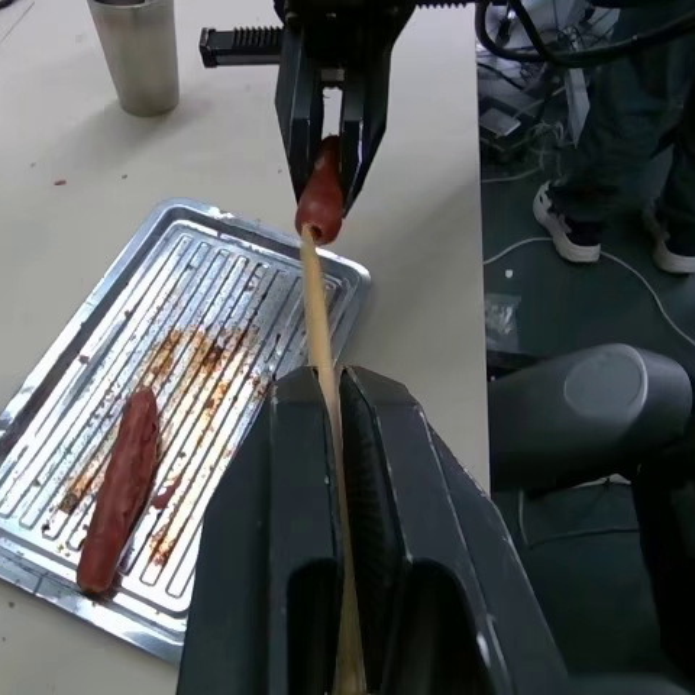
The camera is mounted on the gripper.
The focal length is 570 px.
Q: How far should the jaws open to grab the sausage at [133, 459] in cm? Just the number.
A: 2.1
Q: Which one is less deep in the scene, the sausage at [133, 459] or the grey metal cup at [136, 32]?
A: sausage
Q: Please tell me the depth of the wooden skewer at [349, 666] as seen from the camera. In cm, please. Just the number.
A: 6.9
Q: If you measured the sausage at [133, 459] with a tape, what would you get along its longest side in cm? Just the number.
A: 9.3
